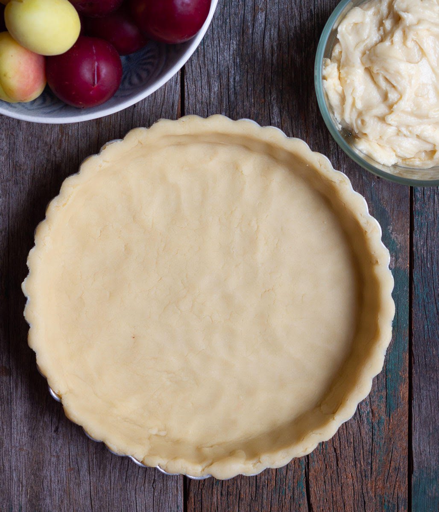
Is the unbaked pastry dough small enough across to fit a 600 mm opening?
Yes.
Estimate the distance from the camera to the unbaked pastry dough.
519 mm.
